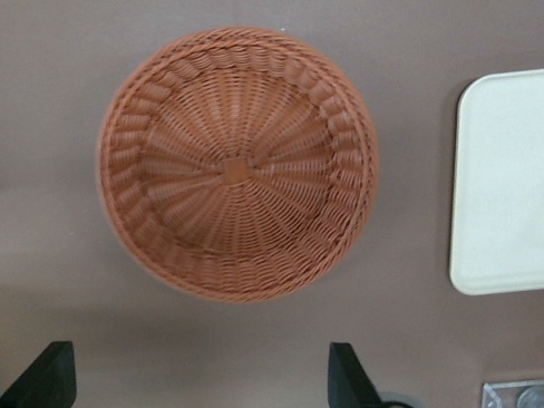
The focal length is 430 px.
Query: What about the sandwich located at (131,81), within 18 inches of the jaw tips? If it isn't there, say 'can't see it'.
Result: can't see it
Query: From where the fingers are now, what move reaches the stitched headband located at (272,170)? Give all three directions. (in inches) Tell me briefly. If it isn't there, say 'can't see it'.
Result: can't see it
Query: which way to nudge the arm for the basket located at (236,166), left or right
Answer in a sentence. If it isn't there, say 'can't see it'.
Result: The side of the gripper that the basket located at (236,166) is on is the right.
